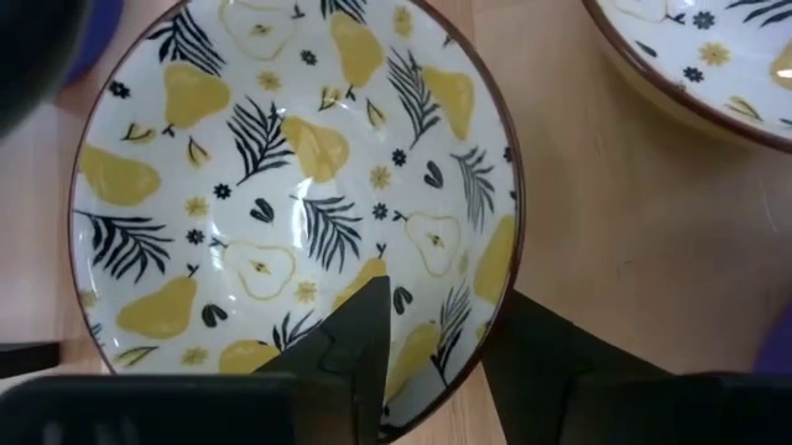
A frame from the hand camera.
end effector to the patterned bowl at (298, 166) axial: 4.2 cm
finger alignment to the patterned bowl at (298, 166): left: 4.5 cm, then up: 2.7 cm
